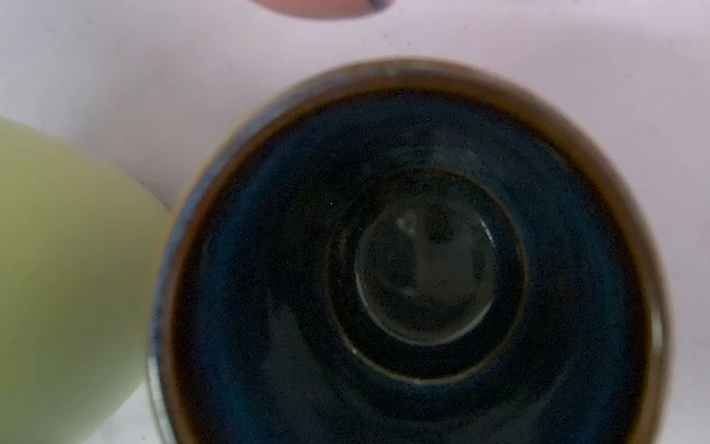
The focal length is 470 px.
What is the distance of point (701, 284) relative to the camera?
11.8 centimetres

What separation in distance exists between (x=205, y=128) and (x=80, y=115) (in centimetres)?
4.0

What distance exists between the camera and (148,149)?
150 millimetres

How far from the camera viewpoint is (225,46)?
0.144m

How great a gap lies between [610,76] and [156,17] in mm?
134

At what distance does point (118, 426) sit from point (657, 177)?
0.173 m

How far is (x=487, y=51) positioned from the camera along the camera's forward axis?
12.7 cm

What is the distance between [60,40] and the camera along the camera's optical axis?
0.154m

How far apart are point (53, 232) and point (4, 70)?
0.096 meters

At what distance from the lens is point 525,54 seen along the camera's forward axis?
125 millimetres

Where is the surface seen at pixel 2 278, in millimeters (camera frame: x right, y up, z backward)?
(-53, -8, -81)

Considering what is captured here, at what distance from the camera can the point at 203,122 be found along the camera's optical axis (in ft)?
0.479

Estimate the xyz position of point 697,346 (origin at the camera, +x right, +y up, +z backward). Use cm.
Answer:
(9.5, -3.2, -11.9)

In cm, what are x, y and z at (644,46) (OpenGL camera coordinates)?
(8.1, 4.6, -11.8)

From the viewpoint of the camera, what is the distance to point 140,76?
14.9 cm

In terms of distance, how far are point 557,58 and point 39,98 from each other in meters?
0.156

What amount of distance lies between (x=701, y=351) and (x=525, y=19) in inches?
3.92

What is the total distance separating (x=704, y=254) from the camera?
0.117m
